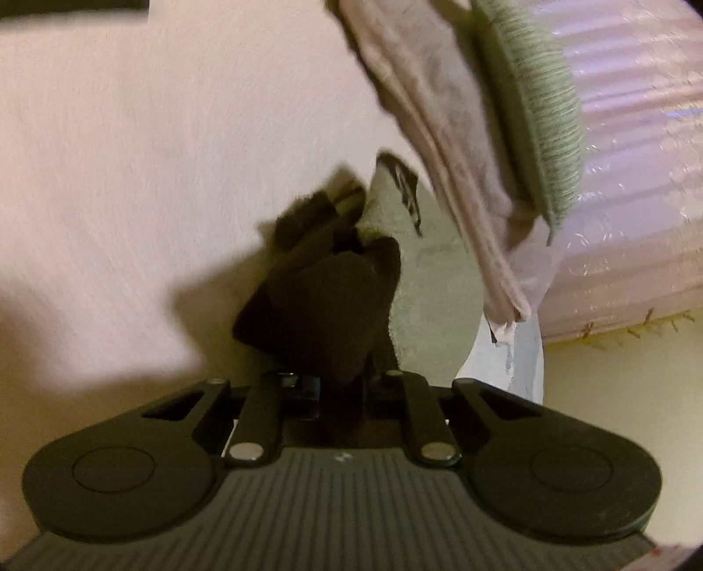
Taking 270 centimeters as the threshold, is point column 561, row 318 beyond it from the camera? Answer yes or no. No
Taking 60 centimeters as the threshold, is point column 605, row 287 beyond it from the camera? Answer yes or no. Yes
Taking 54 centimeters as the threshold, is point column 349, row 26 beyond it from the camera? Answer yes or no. No
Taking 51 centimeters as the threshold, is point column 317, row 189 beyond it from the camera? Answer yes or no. No
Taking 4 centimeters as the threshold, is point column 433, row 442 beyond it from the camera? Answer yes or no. Yes
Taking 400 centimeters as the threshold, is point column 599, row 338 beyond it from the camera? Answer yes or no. No
